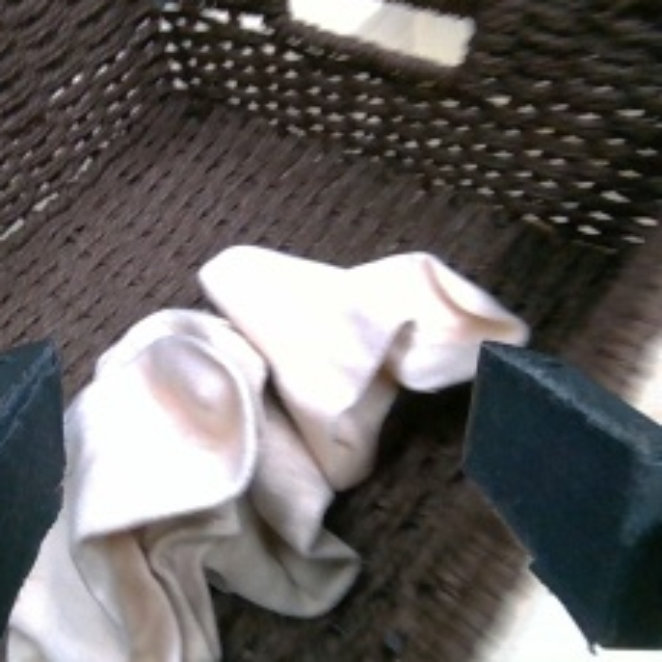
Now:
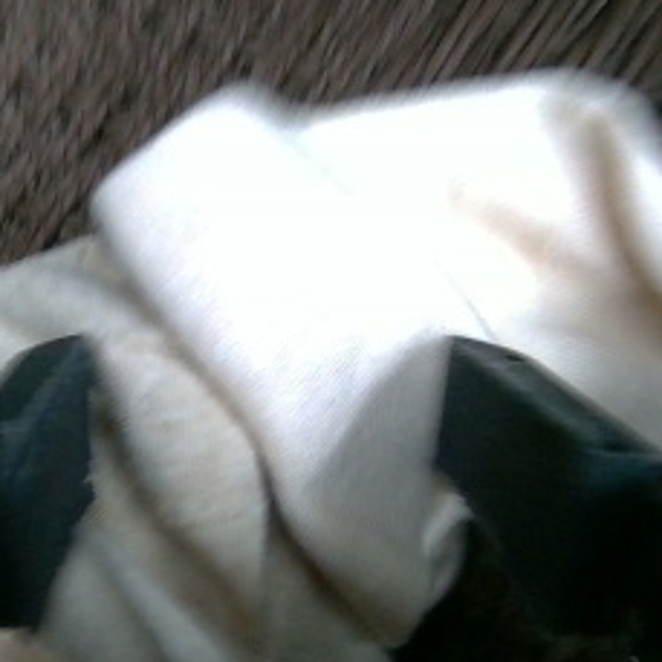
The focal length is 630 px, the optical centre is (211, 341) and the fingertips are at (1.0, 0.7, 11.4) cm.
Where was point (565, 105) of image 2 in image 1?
[415, 258]
